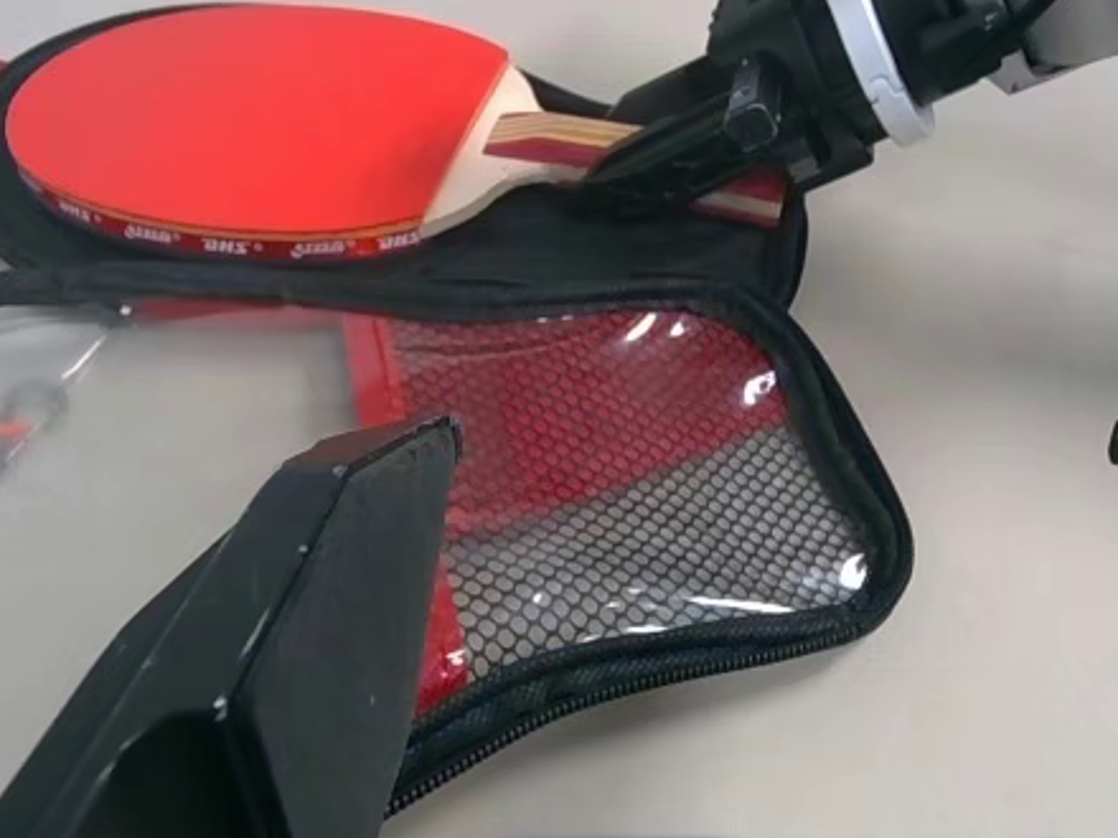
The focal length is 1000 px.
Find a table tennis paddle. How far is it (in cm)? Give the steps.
Location: (255, 171)
Edge pixels: (6, 133), (628, 133)
Size in the image = 628 - 6 = 622 px
Actual size: about 19.1 cm
Distance = focal length * actual size / size in the image = 1000 * 19.1 / 622 = 30.7 cm
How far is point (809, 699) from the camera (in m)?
0.219
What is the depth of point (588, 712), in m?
0.208
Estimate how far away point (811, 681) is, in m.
0.223
